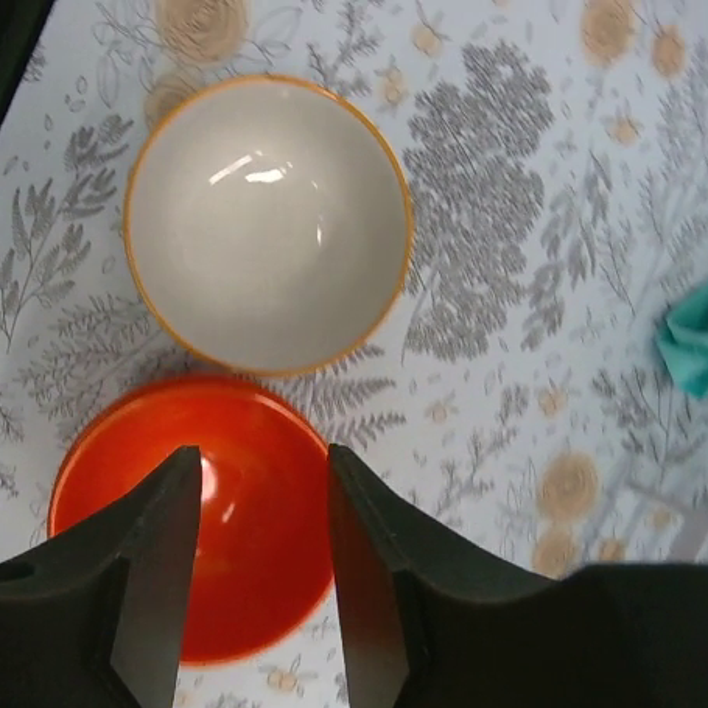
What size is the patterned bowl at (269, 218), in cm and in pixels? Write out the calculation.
Real span ≈ 11.3 cm
Opposite edges: (164, 121), (372, 329)
Span in pixels = √((372 - 164)² + (329 - 121)²) = 294 px
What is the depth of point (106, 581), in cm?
7.0
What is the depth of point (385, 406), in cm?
31.0
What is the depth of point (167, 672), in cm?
10.2
